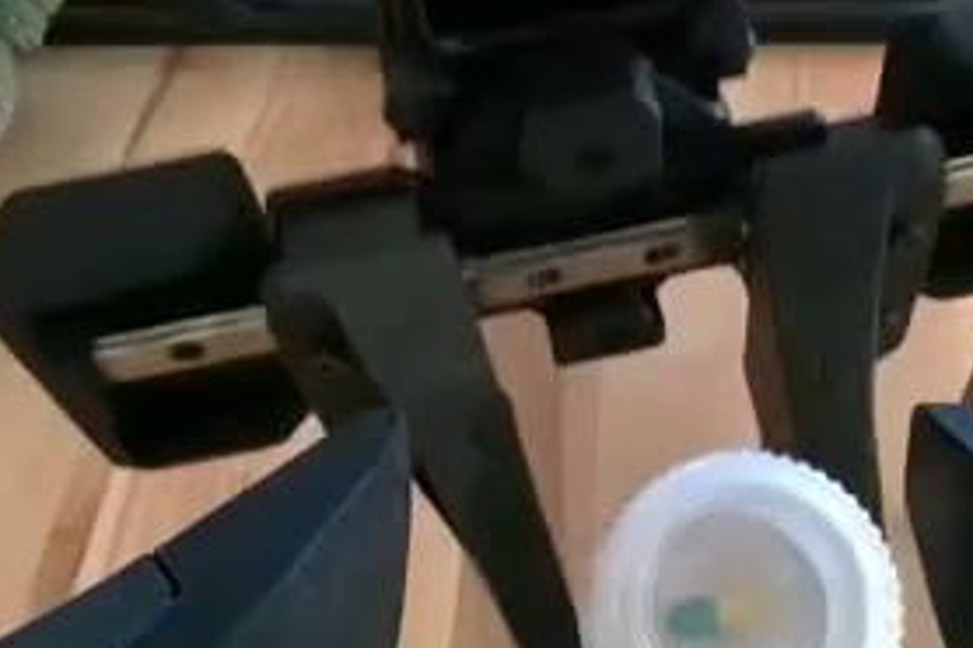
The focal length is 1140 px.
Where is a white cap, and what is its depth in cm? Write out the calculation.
Pixel: (743, 618)
Opposite edges: (586, 612), (901, 612)
Span in pixels = 901 - 586 = 315 px
True span ≈ 3.1 cm
Distance = focal length · true span / span in pixels = 1140 · 3.1 / 315 = 11.2 cm
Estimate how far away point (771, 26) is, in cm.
52.6
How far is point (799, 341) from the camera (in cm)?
16.7
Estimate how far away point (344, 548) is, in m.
0.08
